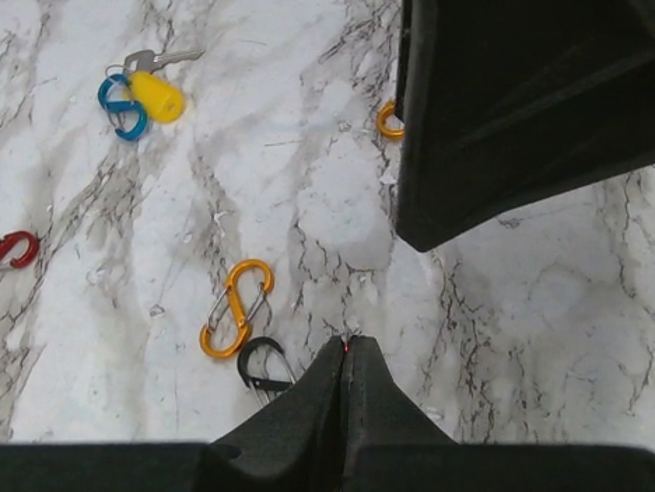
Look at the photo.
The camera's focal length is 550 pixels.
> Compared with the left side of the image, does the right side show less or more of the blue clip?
less
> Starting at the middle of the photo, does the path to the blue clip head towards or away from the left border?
towards
